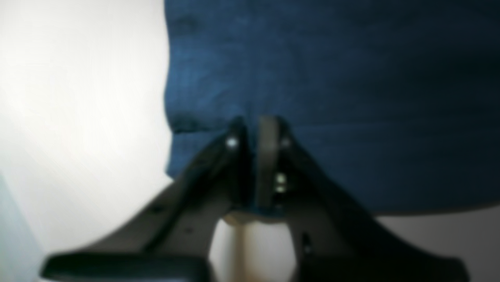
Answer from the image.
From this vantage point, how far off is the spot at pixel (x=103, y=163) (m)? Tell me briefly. Maybe 0.144 m.
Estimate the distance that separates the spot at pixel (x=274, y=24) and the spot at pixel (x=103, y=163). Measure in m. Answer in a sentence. That's roughly 0.144 m.
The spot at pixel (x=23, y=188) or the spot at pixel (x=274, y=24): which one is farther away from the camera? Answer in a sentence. The spot at pixel (x=23, y=188) is further away.
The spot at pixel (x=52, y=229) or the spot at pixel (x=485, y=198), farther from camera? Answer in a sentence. The spot at pixel (x=52, y=229) is further away.
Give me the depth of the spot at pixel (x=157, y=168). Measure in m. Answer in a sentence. It's about 0.134 m away.
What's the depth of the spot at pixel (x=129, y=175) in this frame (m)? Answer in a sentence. I'd estimate 0.139 m.
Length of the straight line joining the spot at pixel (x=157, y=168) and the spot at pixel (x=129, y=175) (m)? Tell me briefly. About 0.021 m, straight-line.
